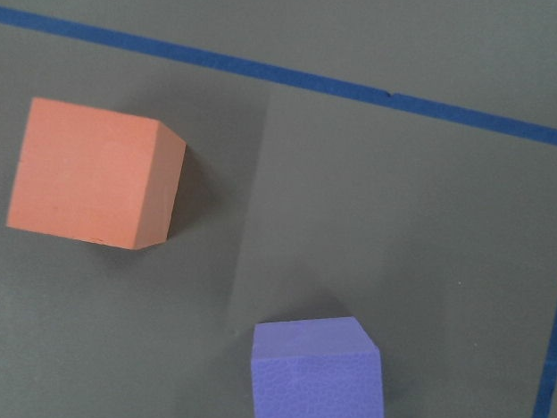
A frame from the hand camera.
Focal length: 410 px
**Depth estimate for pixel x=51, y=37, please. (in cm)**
25.1 cm

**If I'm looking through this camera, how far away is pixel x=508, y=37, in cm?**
25.3 cm

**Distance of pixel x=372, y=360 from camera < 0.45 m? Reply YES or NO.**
YES

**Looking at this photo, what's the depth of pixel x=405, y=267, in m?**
0.253 m

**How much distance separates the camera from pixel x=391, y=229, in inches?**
9.9 in

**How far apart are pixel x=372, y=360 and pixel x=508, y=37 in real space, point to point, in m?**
0.210 m

